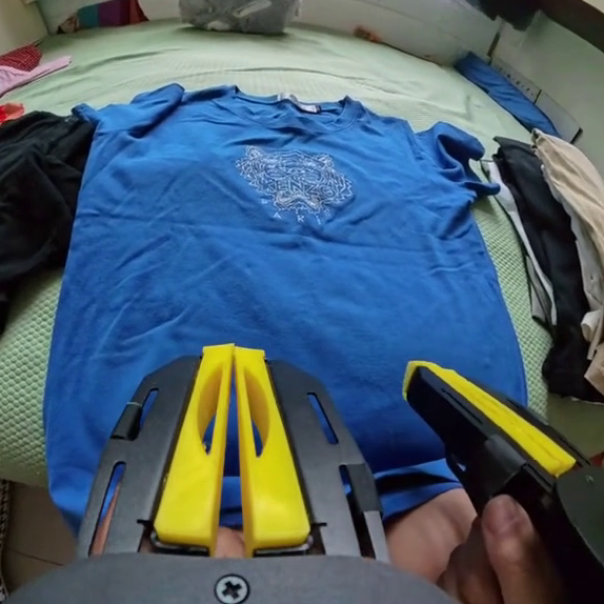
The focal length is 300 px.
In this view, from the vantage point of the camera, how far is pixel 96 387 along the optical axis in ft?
0.69

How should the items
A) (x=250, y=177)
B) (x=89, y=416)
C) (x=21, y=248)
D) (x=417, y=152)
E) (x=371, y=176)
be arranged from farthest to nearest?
1. (x=417, y=152)
2. (x=371, y=176)
3. (x=250, y=177)
4. (x=21, y=248)
5. (x=89, y=416)

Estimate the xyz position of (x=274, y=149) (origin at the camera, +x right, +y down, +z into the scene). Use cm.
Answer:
(-3.1, -21.9, 40.0)

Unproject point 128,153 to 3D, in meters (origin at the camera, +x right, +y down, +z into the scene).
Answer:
(-0.208, -0.204, 0.317)

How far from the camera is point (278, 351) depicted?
0.840ft

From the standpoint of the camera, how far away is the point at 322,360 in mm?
261

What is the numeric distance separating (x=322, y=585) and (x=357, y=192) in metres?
0.41

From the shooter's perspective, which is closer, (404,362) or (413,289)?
(404,362)

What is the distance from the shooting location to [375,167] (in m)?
0.43

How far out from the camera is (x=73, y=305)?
22.7 centimetres

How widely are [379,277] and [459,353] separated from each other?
119 millimetres

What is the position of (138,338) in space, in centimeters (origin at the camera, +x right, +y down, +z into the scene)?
(-14.7, 2.9, 23.7)

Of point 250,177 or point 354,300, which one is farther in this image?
point 250,177

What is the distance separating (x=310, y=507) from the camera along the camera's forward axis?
0.200ft

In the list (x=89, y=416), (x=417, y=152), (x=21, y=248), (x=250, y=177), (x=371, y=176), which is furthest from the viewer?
(x=417, y=152)

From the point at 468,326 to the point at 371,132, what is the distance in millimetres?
381

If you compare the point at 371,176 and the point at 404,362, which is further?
the point at 371,176

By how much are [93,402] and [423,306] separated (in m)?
0.35

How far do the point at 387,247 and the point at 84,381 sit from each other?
0.35m

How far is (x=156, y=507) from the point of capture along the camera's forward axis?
52mm

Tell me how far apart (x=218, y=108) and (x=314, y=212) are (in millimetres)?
276

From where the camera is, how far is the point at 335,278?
0.31 meters

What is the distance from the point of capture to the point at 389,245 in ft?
1.16
